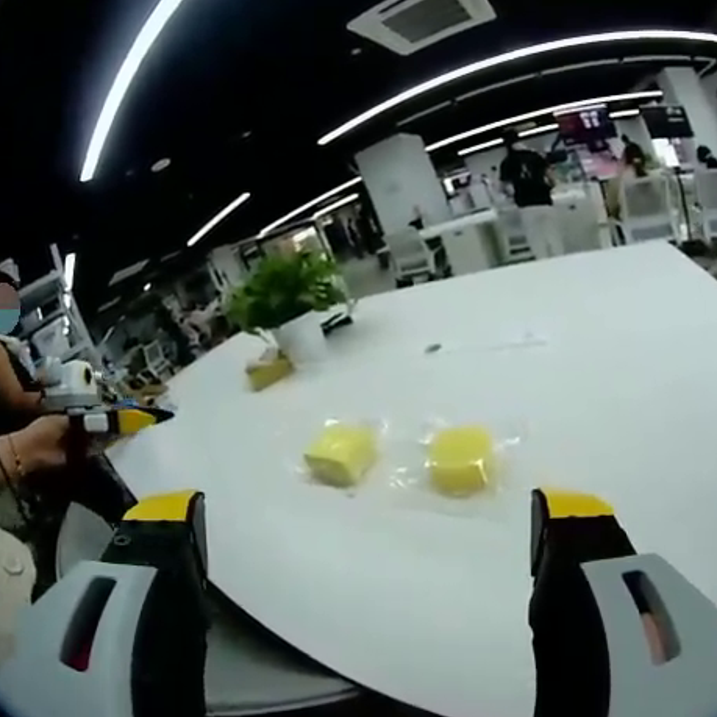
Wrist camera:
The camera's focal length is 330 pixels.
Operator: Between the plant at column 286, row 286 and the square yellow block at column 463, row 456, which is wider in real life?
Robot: the plant
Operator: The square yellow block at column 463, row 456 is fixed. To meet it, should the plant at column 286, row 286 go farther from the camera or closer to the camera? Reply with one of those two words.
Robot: closer
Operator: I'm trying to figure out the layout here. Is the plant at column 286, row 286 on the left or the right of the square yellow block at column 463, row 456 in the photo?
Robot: left
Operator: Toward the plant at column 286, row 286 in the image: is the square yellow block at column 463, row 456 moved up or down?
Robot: up
